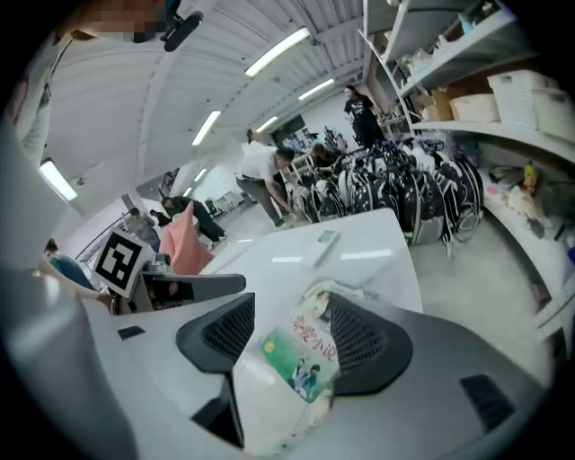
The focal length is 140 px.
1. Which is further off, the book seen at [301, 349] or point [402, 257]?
point [402, 257]
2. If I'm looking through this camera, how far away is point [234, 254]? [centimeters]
70.8 centimeters
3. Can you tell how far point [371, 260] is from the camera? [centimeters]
27.5 centimeters
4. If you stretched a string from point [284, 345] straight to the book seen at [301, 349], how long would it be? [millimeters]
36 millimeters
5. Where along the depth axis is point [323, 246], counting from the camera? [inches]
15.1 inches
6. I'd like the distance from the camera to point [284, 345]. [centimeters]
20.1 centimeters
